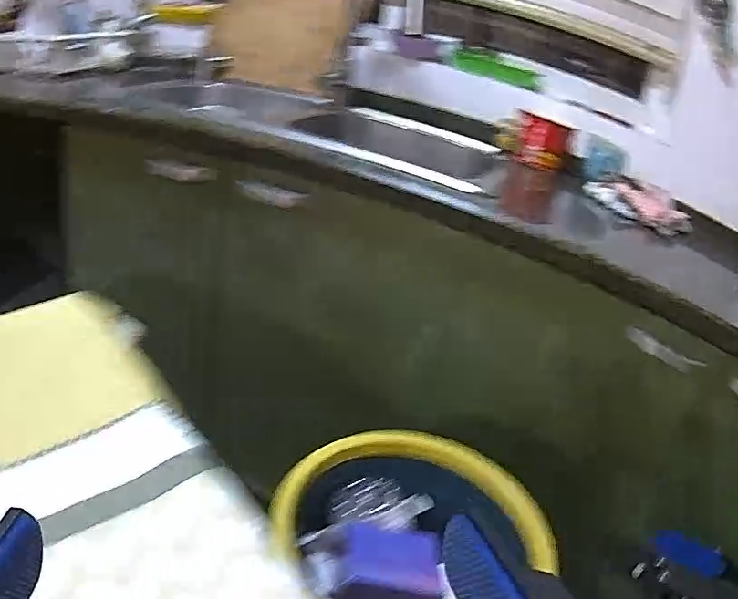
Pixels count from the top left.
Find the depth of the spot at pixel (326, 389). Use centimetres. 96.0 cm.
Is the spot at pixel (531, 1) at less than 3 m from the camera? Yes.
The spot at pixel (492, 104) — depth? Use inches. 48.0 in.
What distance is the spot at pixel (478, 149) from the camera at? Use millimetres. 1141 mm.
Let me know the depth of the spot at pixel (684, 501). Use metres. 0.761 m.
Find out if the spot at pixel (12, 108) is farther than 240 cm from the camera No.
